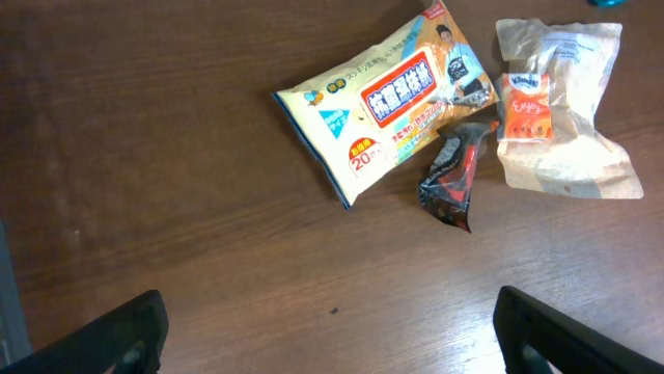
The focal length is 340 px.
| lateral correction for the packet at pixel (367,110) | 4 centimetres right |
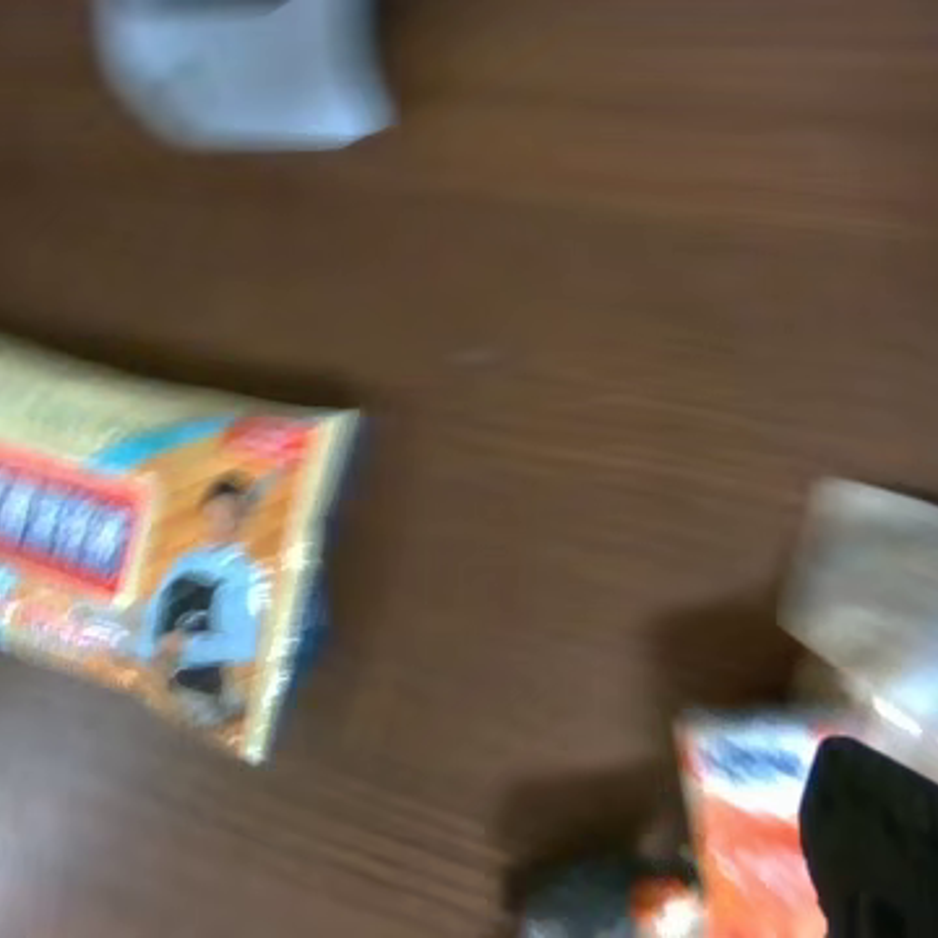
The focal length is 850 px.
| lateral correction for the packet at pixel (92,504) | 12 centimetres left |
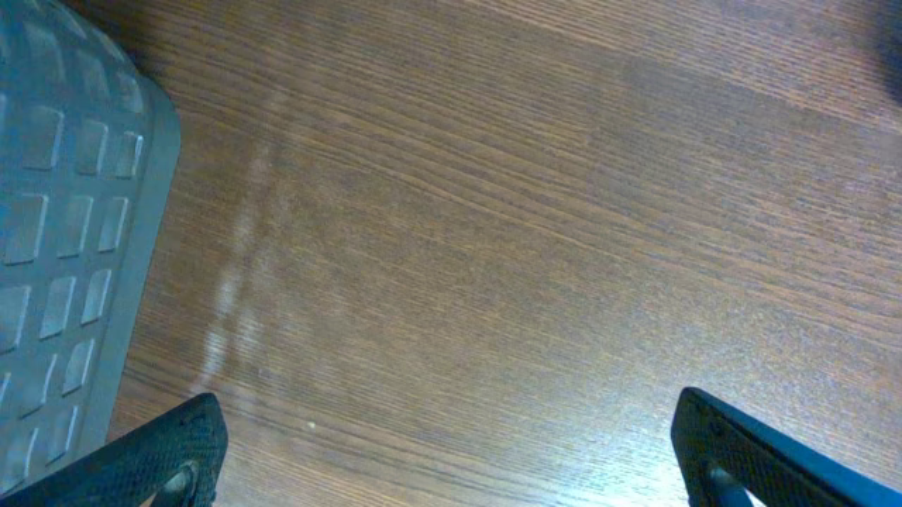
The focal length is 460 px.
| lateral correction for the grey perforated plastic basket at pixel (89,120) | 15 centimetres left |
